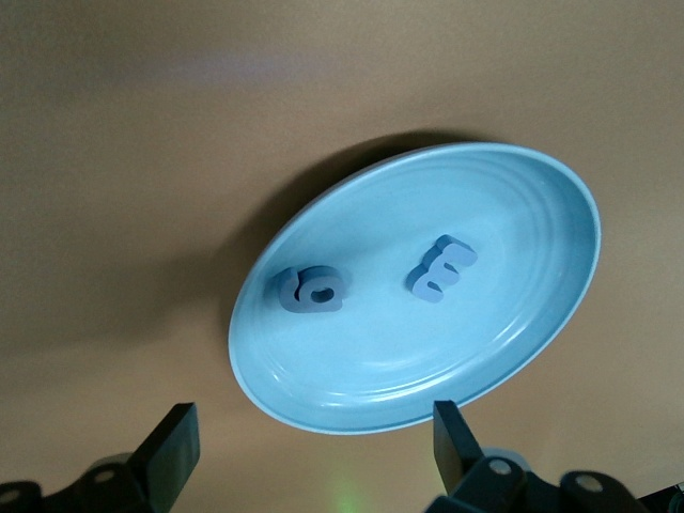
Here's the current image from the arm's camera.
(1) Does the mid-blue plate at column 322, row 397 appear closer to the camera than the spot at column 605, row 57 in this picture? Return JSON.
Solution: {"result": false}
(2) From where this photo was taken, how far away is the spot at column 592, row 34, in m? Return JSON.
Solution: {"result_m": 0.167}
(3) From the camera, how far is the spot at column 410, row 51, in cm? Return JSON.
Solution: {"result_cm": 15.2}
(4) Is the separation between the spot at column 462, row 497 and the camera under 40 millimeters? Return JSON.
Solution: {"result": false}
